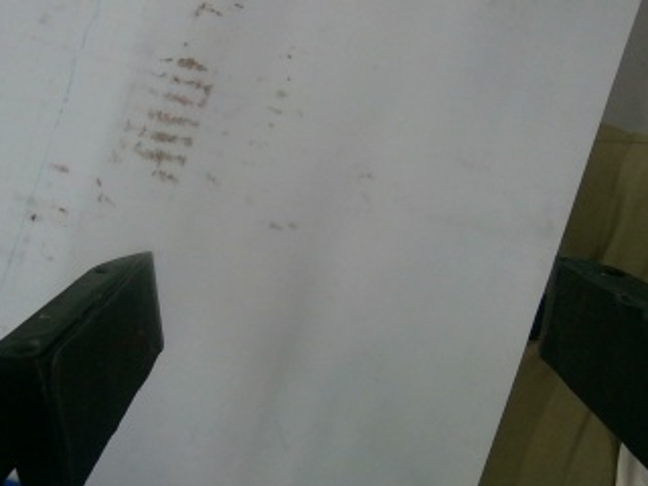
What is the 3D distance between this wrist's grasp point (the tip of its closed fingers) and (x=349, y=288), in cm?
14.1

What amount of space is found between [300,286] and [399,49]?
150 mm

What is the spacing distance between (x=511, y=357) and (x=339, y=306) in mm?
107

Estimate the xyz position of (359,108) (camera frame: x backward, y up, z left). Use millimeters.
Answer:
(-256, 78, -20)

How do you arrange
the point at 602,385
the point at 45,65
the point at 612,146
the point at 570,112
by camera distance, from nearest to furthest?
the point at 602,385 < the point at 45,65 < the point at 570,112 < the point at 612,146

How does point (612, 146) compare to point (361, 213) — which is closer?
point (361, 213)

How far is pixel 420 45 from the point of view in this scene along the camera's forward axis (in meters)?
0.261

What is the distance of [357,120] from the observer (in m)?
0.256

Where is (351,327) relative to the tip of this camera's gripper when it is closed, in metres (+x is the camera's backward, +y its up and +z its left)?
(-0.139, -0.041, -0.011)

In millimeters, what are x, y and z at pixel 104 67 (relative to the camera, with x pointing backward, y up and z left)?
(-245, 100, 125)

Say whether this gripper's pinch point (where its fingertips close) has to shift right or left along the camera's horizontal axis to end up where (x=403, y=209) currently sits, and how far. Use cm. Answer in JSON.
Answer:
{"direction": "right", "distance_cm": 4.1}

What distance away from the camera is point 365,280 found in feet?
0.836

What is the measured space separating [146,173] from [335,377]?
158 millimetres

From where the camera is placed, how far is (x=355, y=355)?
25.3cm

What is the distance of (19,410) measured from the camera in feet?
0.194

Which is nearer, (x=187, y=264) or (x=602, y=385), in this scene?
(x=602, y=385)

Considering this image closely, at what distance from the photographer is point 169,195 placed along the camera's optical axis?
0.246 metres

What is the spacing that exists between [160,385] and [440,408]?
0.527 feet

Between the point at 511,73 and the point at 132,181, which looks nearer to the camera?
the point at 132,181

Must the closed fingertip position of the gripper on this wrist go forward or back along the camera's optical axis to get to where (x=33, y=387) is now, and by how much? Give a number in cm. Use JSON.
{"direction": "back", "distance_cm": 5.6}

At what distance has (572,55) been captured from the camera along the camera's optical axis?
268mm

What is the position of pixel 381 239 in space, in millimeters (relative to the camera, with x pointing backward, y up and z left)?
(-256, 2, -33)

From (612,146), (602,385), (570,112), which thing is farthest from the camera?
(612,146)

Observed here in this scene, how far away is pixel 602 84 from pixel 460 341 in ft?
0.579

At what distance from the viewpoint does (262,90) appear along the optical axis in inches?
9.88

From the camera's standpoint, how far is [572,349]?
89mm

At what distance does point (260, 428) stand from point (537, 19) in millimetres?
290
